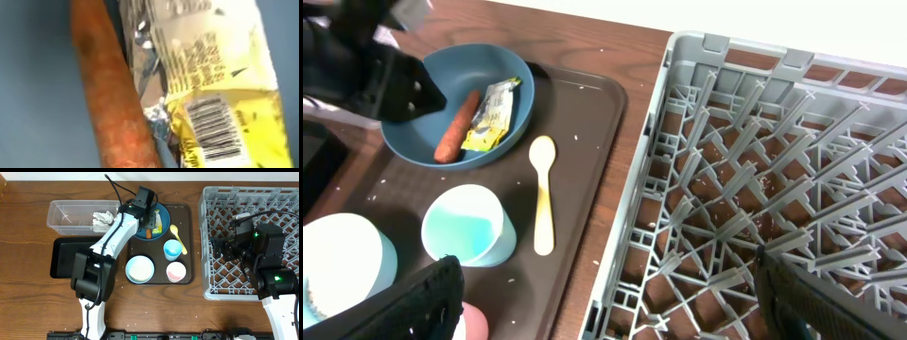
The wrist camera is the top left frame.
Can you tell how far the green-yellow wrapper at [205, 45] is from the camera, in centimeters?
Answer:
Depth: 15.2cm.
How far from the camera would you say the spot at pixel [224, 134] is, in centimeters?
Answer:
The depth is 14.9cm.
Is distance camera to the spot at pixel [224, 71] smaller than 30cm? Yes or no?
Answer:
yes
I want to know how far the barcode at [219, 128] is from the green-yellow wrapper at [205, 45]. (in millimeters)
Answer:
Roughly 33mm.
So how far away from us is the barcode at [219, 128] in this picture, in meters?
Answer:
Approximately 0.150m.
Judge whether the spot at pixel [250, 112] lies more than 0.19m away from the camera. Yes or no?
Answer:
no
